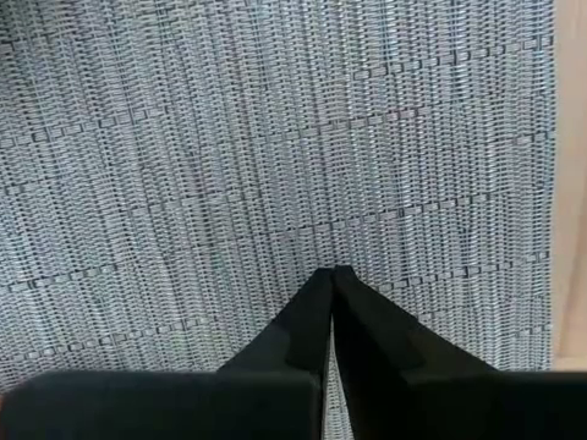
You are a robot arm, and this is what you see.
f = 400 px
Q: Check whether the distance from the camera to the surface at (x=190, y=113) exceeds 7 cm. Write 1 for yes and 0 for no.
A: 1
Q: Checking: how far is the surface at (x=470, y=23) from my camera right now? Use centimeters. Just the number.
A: 9.6
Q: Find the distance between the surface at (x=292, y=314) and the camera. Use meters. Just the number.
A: 0.077
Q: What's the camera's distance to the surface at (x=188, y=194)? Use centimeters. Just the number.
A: 10.4
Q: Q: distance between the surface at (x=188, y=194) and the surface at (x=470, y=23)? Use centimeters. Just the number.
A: 8.2
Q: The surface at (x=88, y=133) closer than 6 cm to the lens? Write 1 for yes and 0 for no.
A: 0
